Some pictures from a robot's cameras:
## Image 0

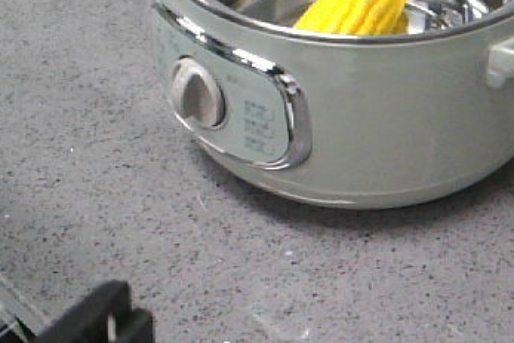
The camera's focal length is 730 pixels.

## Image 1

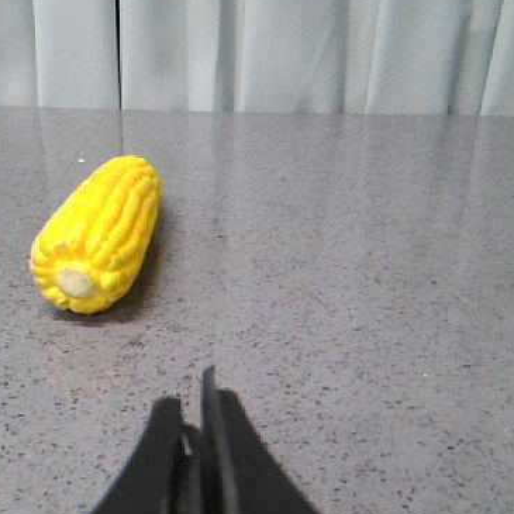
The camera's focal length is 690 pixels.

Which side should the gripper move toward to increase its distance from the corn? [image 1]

right

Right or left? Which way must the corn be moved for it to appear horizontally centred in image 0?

left

